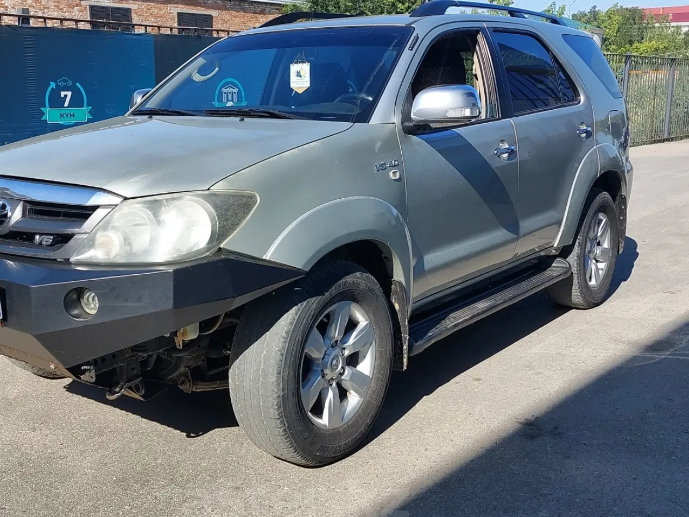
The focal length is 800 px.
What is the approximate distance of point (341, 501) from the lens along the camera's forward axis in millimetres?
3249

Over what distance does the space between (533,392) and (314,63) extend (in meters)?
2.12

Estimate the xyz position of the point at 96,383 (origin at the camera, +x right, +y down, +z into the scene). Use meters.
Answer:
(-1.02, 0.51, 3.27)

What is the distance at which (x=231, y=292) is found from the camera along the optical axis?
289 centimetres

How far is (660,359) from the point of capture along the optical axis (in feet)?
16.3

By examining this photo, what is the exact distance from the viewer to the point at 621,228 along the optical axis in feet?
20.6

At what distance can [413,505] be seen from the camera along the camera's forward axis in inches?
127

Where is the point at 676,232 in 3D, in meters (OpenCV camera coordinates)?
(3.72, -0.29, 9.28)

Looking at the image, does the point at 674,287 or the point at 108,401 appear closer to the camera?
the point at 108,401

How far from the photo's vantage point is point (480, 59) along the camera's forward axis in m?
4.64

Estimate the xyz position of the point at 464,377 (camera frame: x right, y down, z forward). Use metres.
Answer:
(0.68, 0.68, 4.67)

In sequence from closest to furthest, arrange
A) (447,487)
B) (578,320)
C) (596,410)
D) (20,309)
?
(20,309)
(447,487)
(596,410)
(578,320)

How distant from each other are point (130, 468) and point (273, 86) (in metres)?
2.03

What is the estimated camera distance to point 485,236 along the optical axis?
4432mm

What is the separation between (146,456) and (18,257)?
1142mm

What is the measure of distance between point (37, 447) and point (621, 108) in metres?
4.76

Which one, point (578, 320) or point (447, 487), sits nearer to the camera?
point (447, 487)

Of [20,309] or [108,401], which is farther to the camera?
[108,401]

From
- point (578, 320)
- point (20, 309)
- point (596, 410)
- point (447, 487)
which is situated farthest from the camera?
point (578, 320)

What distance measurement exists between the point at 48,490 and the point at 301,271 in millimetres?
1409

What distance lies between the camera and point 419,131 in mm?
3885

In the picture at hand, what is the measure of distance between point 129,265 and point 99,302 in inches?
6.5

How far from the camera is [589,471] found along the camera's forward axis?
3.51 meters
